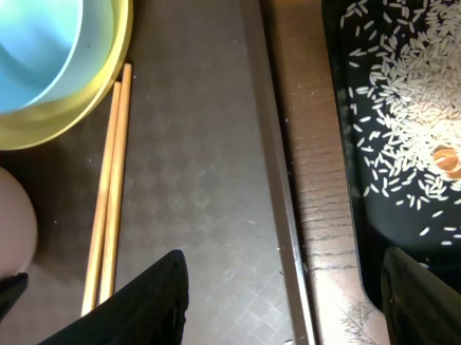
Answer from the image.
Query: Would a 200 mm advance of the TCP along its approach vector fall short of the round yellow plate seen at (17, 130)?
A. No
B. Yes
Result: A
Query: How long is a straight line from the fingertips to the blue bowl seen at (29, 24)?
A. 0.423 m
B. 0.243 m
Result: B
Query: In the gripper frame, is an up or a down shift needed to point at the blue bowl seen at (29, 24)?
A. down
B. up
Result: B
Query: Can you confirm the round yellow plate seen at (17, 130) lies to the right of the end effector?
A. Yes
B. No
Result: B
